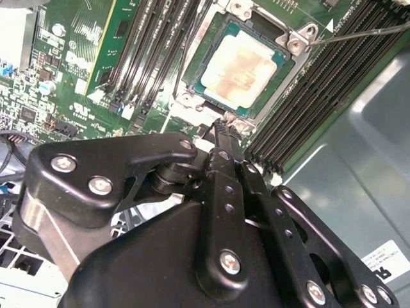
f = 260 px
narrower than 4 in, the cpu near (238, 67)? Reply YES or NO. YES
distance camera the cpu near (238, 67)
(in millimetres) around 175 mm
